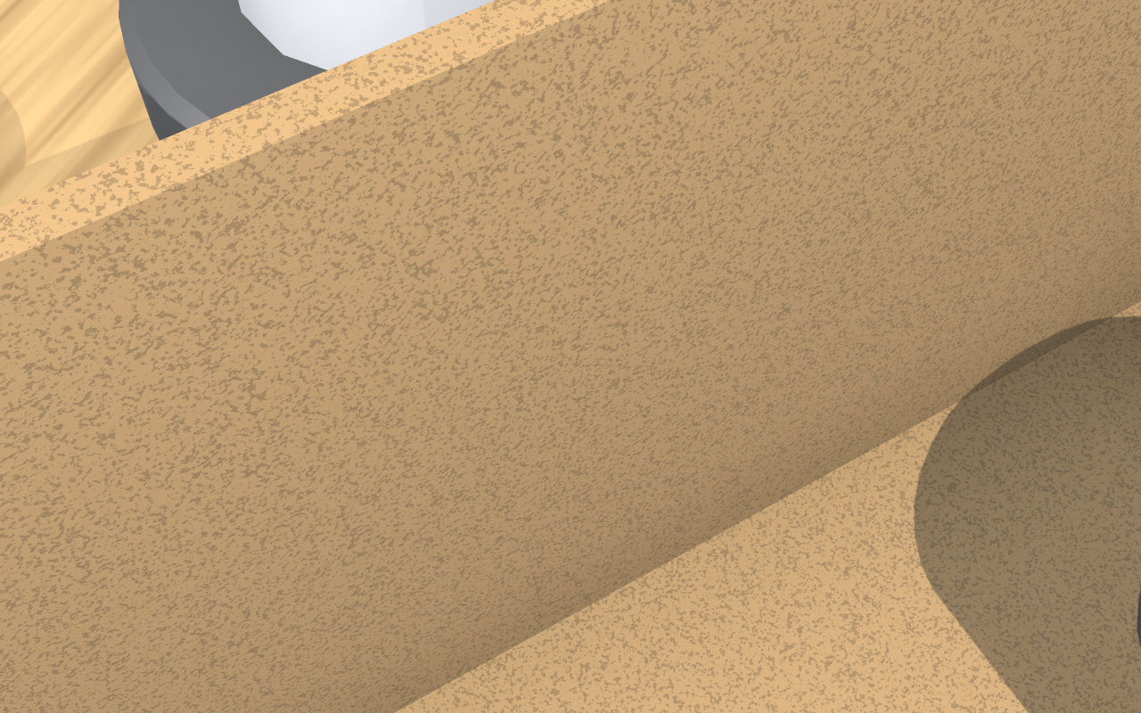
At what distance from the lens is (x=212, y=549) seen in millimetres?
224

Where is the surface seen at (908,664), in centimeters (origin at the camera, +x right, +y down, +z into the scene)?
(6.9, 6.2, 31.0)

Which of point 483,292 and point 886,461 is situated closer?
point 483,292

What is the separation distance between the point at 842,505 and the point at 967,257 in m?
0.07

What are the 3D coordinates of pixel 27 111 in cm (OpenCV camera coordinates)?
(-14.2, -6.4, 40.1)

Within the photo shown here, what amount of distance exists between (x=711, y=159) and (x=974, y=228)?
0.08m

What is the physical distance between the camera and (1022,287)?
0.31m

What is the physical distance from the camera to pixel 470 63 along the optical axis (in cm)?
17.6

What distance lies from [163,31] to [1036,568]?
0.772ft

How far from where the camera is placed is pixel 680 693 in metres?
0.31

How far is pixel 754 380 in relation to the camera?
279 mm

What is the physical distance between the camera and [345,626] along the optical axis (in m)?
0.27

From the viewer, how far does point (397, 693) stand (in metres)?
0.30

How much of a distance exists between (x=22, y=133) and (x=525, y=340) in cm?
22.4

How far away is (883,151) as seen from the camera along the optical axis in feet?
0.79

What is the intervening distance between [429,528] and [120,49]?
21.7 cm

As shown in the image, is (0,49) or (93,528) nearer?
(93,528)

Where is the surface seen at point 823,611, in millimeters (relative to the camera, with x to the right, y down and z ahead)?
(52, 53, 317)

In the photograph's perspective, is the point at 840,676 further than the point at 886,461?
No

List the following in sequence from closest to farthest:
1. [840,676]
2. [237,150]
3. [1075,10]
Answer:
1. [237,150]
2. [1075,10]
3. [840,676]

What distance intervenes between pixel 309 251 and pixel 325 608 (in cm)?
9.1

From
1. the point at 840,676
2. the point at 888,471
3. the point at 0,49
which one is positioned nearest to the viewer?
the point at 840,676

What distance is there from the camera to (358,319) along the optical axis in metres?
0.20
